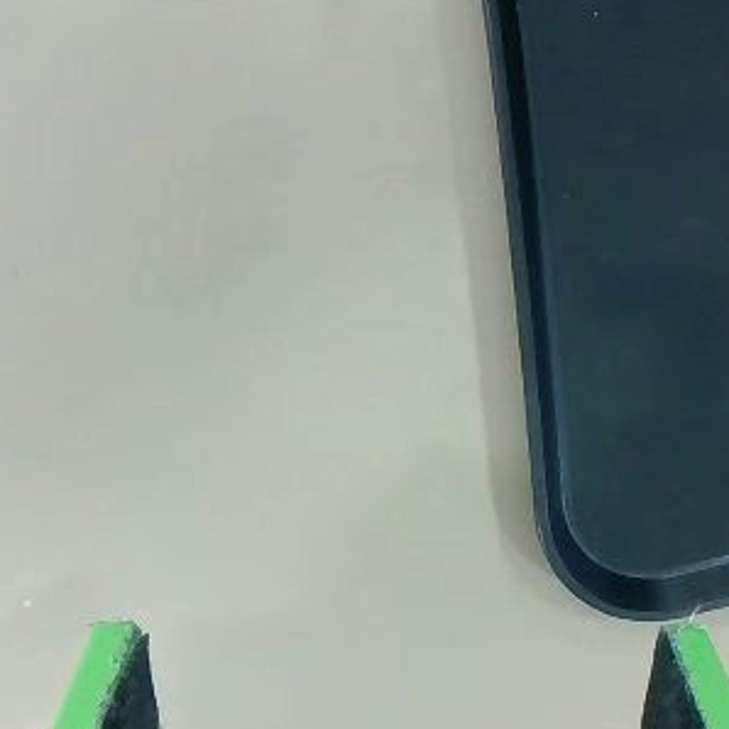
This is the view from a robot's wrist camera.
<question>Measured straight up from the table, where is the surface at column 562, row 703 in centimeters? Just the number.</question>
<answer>0.0</answer>
